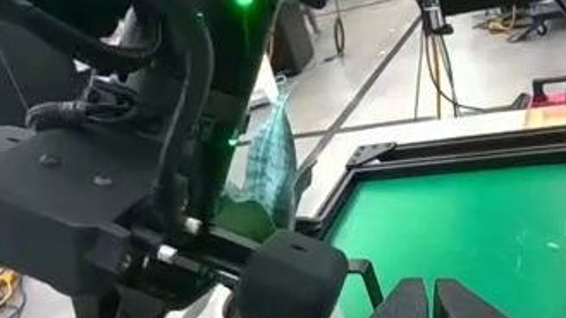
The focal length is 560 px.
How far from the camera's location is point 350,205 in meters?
0.71

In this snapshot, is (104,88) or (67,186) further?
(104,88)

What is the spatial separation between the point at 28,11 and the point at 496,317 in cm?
17.5

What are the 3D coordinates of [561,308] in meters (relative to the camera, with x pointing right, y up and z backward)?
(0.230, -0.123, -0.423)

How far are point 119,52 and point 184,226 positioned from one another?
0.07 m

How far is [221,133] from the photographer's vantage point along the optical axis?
24.0cm

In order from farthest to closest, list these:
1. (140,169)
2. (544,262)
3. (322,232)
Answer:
1. (322,232)
2. (544,262)
3. (140,169)

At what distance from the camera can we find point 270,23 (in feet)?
0.80

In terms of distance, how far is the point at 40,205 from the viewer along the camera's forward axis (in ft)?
0.60

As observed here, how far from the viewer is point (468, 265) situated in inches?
20.36

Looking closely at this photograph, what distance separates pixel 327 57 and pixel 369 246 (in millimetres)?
4305

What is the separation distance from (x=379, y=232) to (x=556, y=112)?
1.049 ft

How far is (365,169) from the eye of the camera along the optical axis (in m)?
0.75

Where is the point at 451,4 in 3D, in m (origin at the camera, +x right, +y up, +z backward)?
(0.330, 0.303, -1.075)

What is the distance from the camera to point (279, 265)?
9.11 inches

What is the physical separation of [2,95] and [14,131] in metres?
5.32

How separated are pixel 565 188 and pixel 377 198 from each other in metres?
0.23

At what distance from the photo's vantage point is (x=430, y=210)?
0.63m

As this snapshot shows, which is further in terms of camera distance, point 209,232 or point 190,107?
point 209,232

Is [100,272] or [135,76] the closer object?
[100,272]

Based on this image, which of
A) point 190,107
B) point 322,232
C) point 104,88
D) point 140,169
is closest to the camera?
point 190,107

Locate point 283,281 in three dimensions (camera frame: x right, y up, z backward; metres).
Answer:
(0.001, -0.050, -0.227)

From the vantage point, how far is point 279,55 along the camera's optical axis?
14.851 ft
